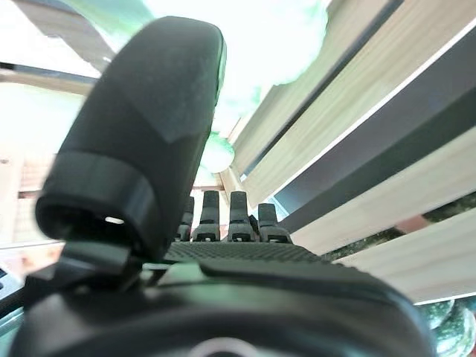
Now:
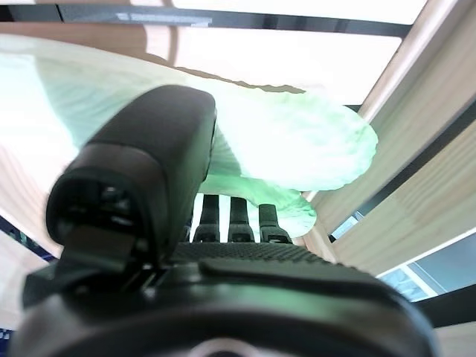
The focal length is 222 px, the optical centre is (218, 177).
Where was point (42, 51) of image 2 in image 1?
out of view
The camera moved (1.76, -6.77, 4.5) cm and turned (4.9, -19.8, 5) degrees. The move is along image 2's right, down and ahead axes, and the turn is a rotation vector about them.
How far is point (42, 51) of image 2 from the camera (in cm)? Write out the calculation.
Match in image 1: out of view, so can't triangulate
Depth ≈ 11.7 cm
